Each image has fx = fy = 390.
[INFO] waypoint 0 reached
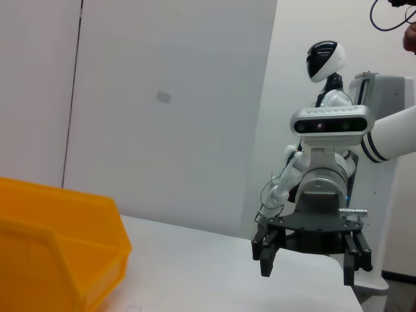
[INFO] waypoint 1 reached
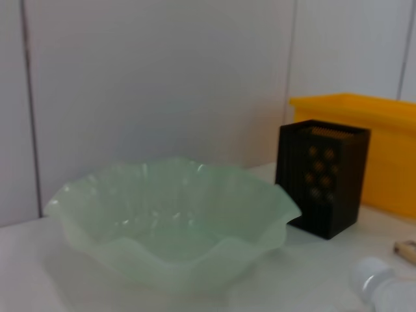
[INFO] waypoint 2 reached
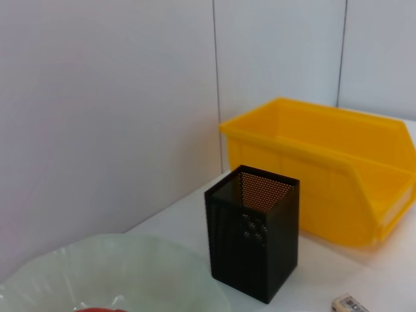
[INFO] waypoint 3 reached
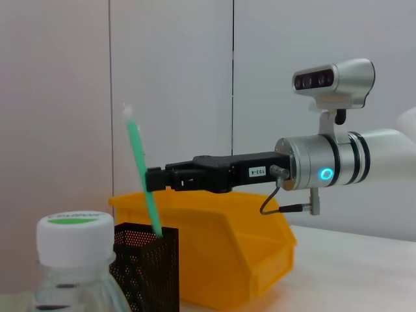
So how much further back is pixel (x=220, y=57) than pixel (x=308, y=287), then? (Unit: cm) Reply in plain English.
Pixel (x=220, y=57) is more remote from the camera than pixel (x=308, y=287) by 32.3cm.
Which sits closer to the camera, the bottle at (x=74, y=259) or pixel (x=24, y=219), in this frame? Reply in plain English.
Of the bottle at (x=74, y=259) and pixel (x=24, y=219), nearest the camera position is the bottle at (x=74, y=259).
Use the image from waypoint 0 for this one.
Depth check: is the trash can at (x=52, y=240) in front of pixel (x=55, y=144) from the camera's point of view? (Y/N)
Y
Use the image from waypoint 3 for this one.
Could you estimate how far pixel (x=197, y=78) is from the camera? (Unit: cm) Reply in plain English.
Seen from the camera, pixel (x=197, y=78) lies at a depth of 78.3cm.
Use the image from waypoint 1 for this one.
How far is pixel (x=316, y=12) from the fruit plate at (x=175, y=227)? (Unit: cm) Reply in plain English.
The real-world distance between pixel (x=316, y=12) and the fruit plate at (x=175, y=227) is approximately 42.7cm.
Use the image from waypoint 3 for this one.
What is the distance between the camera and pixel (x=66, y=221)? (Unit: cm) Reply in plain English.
The z-distance from the camera to pixel (x=66, y=221) is 17.0cm.
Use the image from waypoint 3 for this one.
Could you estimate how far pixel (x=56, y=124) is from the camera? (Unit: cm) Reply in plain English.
Pixel (x=56, y=124) sits 50.5cm from the camera.
